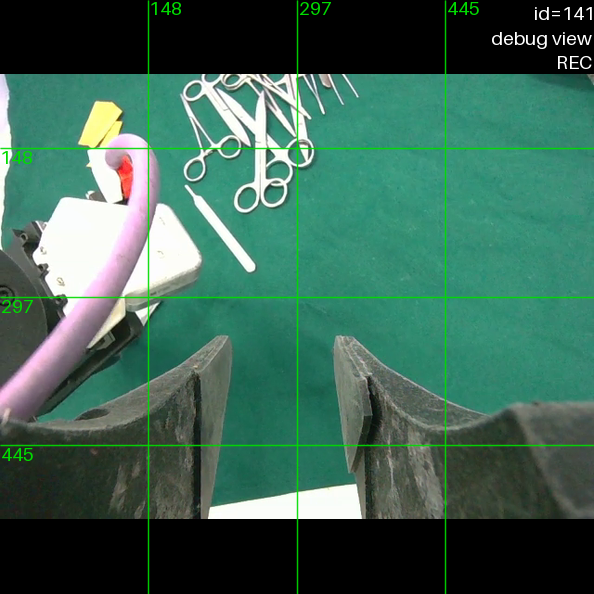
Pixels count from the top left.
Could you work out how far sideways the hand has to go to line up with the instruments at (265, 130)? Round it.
About 2 centimetres to the left.
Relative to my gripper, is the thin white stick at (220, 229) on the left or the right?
I'd say left.
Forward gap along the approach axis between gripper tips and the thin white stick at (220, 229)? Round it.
The thin white stick at (220, 229): 18 centimetres.
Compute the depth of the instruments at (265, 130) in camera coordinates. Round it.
Roughly 35 centimetres from the viewpoint.
